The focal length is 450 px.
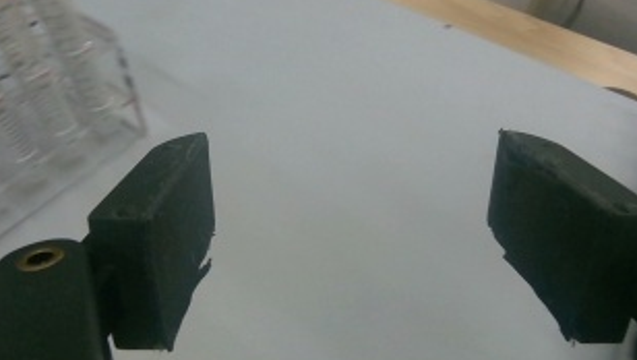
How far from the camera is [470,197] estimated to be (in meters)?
0.265

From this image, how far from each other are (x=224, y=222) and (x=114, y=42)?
0.109 m

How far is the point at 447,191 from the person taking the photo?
267 mm

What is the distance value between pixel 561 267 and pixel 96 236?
0.259 ft

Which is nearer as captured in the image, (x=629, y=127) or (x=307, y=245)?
(x=307, y=245)

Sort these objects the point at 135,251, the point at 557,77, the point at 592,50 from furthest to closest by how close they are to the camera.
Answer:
the point at 592,50 > the point at 557,77 > the point at 135,251

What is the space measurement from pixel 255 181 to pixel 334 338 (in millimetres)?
101

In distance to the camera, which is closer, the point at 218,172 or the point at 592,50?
the point at 218,172

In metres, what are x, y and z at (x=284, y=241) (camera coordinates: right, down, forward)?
(-0.018, 0.032, 0.241)

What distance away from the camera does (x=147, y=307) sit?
72mm

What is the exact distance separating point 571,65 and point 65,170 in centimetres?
39.6

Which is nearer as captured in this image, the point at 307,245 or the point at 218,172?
the point at 307,245

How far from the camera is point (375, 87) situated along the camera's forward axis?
321mm

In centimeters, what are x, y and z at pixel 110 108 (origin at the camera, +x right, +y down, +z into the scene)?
(-11.7, -4.0, 25.2)

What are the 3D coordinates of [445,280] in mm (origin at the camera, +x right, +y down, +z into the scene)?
(65, 51, 232)

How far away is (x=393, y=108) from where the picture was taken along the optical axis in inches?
12.17

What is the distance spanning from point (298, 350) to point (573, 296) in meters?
0.151

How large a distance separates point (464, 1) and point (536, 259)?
0.415 metres

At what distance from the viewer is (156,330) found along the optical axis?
0.073m

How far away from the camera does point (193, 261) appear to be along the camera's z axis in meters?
0.086

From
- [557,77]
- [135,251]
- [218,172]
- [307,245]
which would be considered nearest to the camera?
[135,251]

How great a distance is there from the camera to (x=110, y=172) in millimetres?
262

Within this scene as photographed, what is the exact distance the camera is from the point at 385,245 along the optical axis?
0.243 metres
